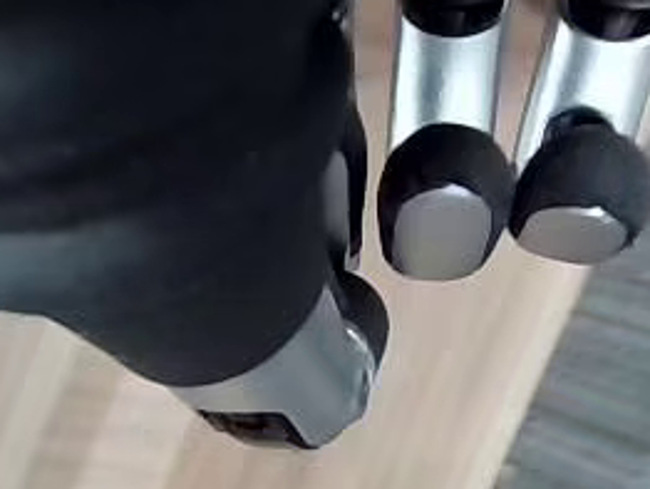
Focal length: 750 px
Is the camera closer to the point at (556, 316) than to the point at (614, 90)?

No

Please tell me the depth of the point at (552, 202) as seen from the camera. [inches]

4.7

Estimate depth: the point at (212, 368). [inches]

3.2

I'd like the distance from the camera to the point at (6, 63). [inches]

1.9

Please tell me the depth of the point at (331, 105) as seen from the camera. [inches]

2.8

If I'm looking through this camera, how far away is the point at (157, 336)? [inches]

2.9

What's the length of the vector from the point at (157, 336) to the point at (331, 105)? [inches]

1.1

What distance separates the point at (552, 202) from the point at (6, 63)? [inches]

3.6

